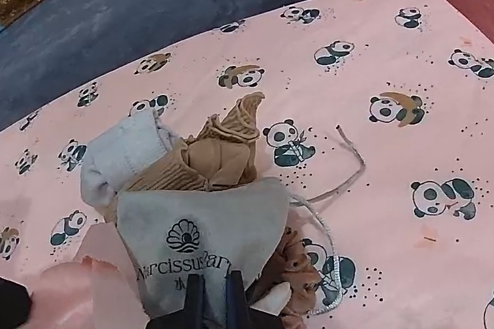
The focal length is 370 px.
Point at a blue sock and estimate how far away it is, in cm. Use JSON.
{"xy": [123, 154], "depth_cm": 20.5}
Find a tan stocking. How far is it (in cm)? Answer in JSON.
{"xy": [219, 154], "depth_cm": 17.6}
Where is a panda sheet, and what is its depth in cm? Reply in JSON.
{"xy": [453, 275], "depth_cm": 14.1}
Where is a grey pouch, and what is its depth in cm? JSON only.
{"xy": [207, 239], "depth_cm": 12.8}
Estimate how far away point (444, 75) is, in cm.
19.9
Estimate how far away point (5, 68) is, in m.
0.50
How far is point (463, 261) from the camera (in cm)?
14.2
